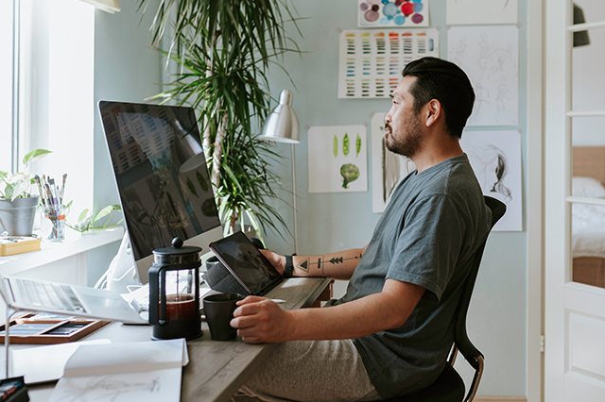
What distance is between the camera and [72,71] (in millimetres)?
2197

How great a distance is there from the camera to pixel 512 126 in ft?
8.73

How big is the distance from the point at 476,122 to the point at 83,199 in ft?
6.45

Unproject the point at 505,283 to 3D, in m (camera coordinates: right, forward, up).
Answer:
(1.08, 2.69, -0.44)

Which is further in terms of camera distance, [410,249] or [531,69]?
[531,69]

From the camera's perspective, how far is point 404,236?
118cm

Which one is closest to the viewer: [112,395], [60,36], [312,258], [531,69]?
[112,395]

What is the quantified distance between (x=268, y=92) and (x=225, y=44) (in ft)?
1.62

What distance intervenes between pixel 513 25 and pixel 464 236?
6.23ft

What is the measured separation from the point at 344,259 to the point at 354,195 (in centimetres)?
113

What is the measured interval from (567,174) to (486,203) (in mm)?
1391

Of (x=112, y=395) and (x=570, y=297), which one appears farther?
(x=570, y=297)

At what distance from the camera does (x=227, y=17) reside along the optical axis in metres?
2.19

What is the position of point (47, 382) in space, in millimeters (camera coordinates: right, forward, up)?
(-407, 816, -291)

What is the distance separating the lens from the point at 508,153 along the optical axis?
2.66 meters

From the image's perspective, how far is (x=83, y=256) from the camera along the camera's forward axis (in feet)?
6.88

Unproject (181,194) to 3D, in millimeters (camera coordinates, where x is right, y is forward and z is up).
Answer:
(-329, 1386, 16)

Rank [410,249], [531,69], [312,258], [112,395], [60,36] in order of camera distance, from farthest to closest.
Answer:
1. [531,69]
2. [60,36]
3. [312,258]
4. [410,249]
5. [112,395]

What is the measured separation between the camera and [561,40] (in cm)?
253

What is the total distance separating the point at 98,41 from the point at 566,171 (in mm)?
2271

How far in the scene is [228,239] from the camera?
4.63 ft

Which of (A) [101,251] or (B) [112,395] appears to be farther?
(A) [101,251]

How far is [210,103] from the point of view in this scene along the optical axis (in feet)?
7.19
